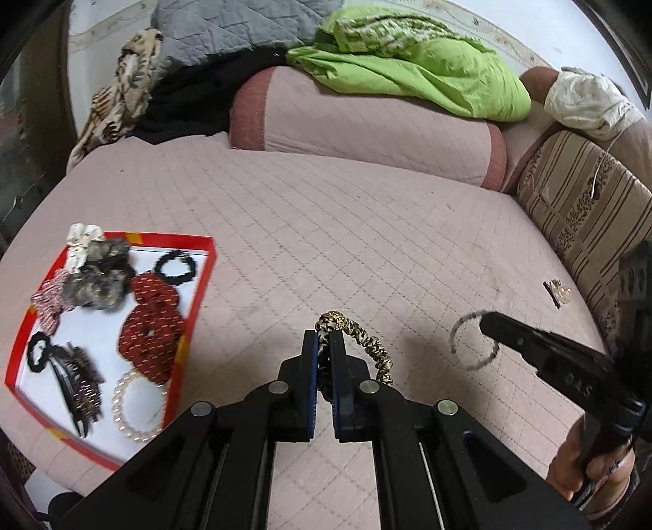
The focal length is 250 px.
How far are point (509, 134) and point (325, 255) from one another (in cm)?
78.4

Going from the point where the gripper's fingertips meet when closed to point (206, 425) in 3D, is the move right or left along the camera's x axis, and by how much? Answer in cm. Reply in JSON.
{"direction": "left", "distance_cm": 3.4}

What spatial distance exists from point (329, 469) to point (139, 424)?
0.554 ft

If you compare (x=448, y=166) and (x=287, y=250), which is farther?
(x=448, y=166)

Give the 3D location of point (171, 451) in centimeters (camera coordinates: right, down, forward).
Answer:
(-4.3, 5.0, 4.7)

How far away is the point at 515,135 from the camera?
0.541m

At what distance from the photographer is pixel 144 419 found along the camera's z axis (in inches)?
5.85

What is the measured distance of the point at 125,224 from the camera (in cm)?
30.6

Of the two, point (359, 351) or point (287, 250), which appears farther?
point (287, 250)

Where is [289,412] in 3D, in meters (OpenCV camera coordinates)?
(-0.011, 0.045, 0.071)

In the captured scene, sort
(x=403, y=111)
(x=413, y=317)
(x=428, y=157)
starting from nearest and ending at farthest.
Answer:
(x=413, y=317) < (x=403, y=111) < (x=428, y=157)

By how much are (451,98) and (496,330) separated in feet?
2.049

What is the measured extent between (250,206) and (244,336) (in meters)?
0.220

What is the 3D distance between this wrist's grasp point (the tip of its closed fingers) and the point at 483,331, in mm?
124

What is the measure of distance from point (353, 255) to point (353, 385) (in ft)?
0.859

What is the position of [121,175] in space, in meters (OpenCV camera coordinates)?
(-0.454, -0.218, 0.391)

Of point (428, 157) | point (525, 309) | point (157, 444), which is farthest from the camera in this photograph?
point (428, 157)

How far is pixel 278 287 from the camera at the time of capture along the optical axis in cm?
27.9

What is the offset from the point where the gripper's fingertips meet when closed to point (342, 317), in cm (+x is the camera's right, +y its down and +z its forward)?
(1.0, -1.0, 0.8)

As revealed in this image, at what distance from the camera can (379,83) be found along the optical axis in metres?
0.450

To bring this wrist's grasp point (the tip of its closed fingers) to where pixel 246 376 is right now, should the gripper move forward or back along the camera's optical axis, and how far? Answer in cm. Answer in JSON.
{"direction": "forward", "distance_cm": 7.5}

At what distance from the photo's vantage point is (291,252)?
12.50 inches

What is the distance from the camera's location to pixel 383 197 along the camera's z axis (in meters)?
0.441

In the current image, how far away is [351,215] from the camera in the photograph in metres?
0.389

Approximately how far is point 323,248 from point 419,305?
14.5cm

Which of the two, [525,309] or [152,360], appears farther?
[525,309]

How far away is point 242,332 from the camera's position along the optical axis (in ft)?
0.772
